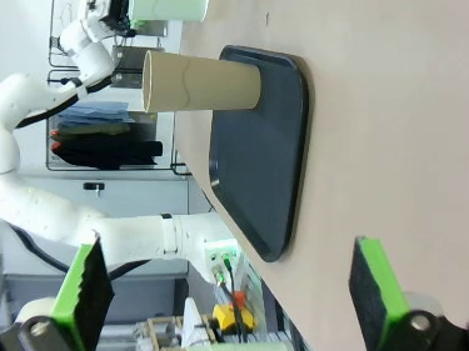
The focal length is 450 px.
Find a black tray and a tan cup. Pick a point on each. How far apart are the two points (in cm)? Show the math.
Black tray: at (255, 144), depth ≈ 63.8 cm
Tan cup: at (180, 81), depth ≈ 58.8 cm
Offset across the image ≈ 13.1 cm
Depth offset = 63.8 - 58.8 = 5.0 cm
Straight-line distance = sqrt(offset across the image^2 + depth offset^2) = sqrt(13.1^2 + 5.0^2) = 14.0 cm
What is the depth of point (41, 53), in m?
4.00
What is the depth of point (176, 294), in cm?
507.0
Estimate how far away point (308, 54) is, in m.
0.50
